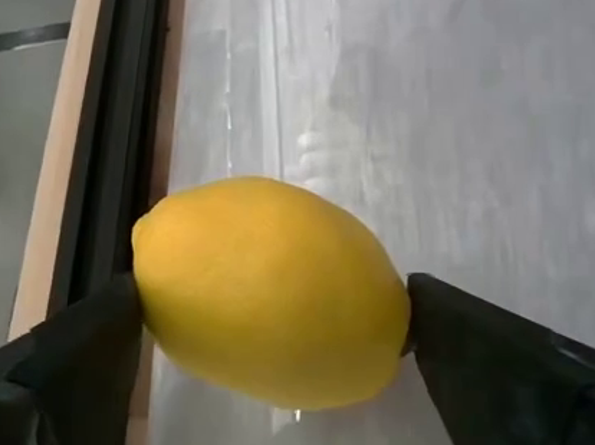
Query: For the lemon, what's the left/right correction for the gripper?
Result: Roughly 0.3 centimeters to the left for the lemon.
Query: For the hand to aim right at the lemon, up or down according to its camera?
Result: It has to go up to point at the lemon.
